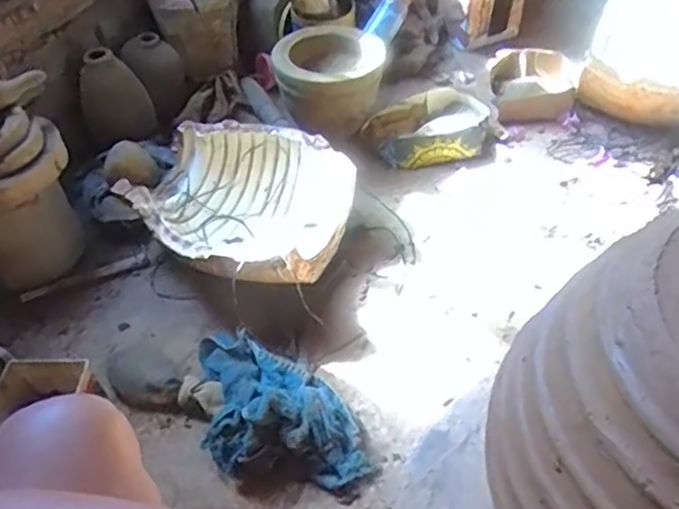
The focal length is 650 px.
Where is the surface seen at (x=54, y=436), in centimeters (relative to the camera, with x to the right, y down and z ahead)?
(-22.1, 14.1, 50.3)

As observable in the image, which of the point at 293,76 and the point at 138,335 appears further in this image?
the point at 293,76

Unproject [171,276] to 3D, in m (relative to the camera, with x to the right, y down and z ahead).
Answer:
(-0.289, 0.037, 1.115)

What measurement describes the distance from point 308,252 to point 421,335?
231 millimetres

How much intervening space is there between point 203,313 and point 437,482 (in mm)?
571

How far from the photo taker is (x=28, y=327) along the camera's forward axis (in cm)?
103.1

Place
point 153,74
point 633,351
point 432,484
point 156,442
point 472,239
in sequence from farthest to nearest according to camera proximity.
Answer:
point 153,74 → point 472,239 → point 156,442 → point 432,484 → point 633,351

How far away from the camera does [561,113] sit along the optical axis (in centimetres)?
132.0

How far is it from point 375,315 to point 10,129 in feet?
2.036

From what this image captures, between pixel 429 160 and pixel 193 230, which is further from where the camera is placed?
pixel 429 160

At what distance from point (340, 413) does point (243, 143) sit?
51.0 centimetres

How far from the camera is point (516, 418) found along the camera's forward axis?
403 millimetres

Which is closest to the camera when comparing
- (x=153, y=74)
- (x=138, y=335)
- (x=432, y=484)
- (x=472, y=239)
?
(x=432, y=484)

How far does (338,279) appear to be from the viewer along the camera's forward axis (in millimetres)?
1082

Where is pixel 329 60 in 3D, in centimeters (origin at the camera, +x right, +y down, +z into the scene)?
(-1.9, -38.4, 128.1)

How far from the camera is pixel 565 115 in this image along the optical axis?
51.79 inches

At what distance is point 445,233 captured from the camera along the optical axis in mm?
1164

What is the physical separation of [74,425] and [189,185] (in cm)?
69.3

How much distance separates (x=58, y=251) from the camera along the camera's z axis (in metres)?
1.088

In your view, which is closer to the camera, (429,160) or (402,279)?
(402,279)

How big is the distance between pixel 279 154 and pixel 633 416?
91.2cm

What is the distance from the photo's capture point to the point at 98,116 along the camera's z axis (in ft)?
4.207

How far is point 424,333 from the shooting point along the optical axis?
1038 millimetres
